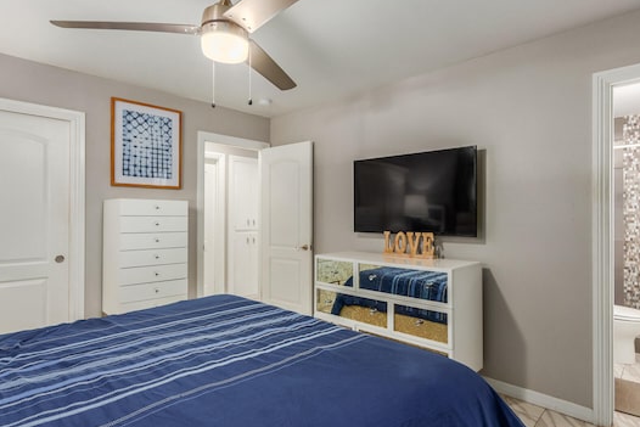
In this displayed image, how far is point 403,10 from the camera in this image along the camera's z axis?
2.13 meters

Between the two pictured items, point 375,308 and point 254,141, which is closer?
point 375,308

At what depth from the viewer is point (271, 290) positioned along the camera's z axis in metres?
4.13

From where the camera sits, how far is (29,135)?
2814mm

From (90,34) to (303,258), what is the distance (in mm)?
2529

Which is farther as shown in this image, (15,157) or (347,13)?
(15,157)

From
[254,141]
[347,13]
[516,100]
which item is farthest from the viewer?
[254,141]

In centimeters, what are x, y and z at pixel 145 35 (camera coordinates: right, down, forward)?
(-112, -114, 244)

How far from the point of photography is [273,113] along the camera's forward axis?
14.0 feet

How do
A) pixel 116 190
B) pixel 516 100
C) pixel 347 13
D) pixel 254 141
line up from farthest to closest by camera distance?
pixel 254 141
pixel 116 190
pixel 516 100
pixel 347 13

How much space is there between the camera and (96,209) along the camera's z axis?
3.13m

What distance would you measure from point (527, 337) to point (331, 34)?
2.38 meters

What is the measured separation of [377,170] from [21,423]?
2.83 m

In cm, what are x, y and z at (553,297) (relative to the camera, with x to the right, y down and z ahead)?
(150, 54, 245)

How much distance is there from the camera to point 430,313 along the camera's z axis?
2.52 meters

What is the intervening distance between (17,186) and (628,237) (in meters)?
5.40

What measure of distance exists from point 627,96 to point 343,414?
12.0 feet

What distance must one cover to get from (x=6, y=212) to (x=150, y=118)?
132cm

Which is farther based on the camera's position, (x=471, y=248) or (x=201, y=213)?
(x=201, y=213)

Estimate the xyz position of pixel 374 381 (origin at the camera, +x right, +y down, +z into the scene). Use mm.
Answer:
(164, 509, 1157)

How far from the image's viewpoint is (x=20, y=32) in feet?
7.80

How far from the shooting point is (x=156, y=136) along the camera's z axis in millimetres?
3486

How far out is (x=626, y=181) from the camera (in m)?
3.80
